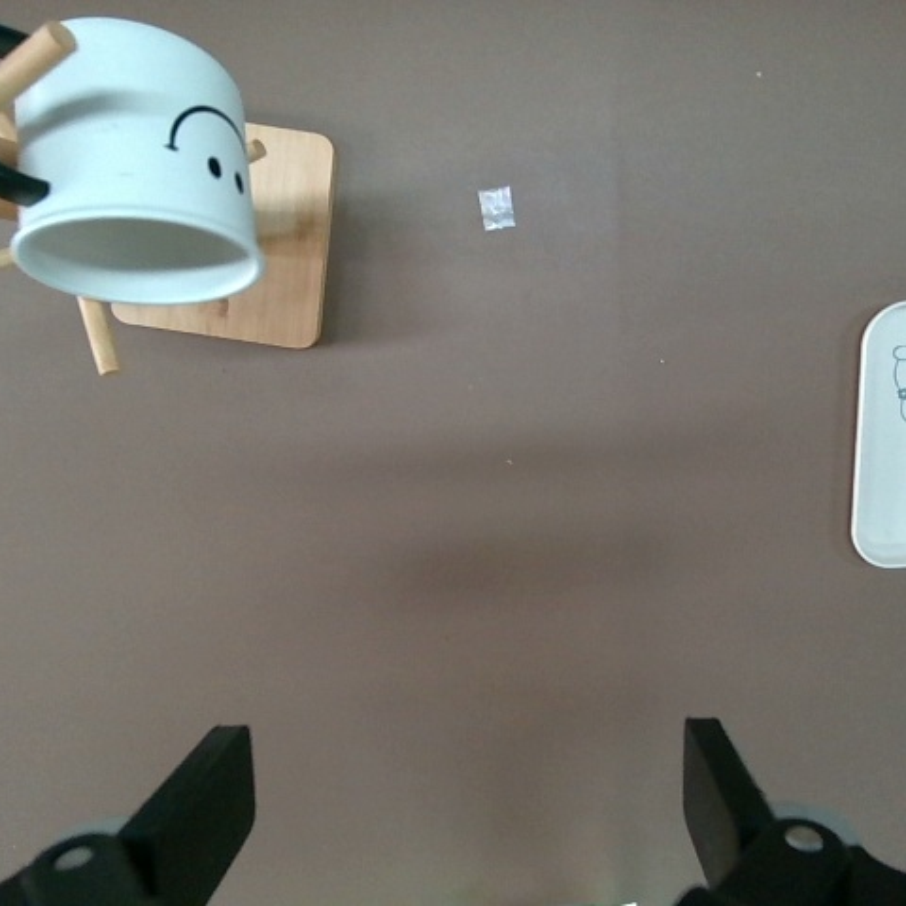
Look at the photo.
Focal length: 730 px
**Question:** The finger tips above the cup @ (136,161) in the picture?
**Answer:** No.

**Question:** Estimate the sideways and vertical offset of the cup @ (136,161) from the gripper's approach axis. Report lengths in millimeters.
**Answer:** Left 126 mm, then up 160 mm.

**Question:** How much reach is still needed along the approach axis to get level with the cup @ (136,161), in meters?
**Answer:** 0.108 m.

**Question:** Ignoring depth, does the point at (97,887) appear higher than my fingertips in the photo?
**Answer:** No.

